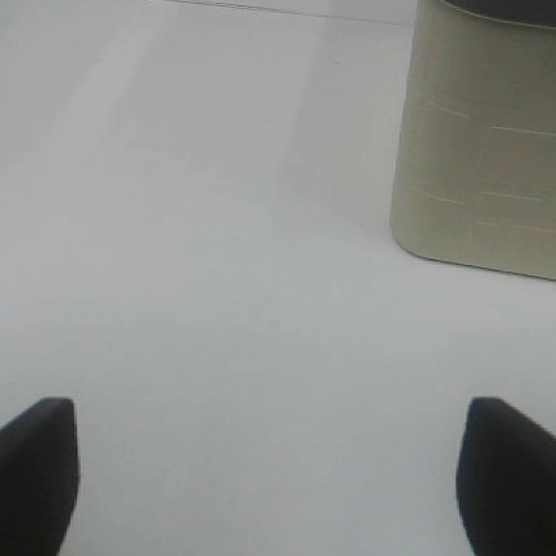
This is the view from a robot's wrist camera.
[request] Which way is the beige bin at (x=530, y=155), left or right of the gripper jaws?
[reply] Confirmed: right.
[request] What is the vertical displacement of the beige bin at (x=530, y=155) from the gripper axis in the tool frame?
[reply] The beige bin at (x=530, y=155) is 4 mm up.
[request] Checking: how far is the beige bin at (x=530, y=155) from my camera right now?
[reply] The beige bin at (x=530, y=155) sits about 370 mm away.
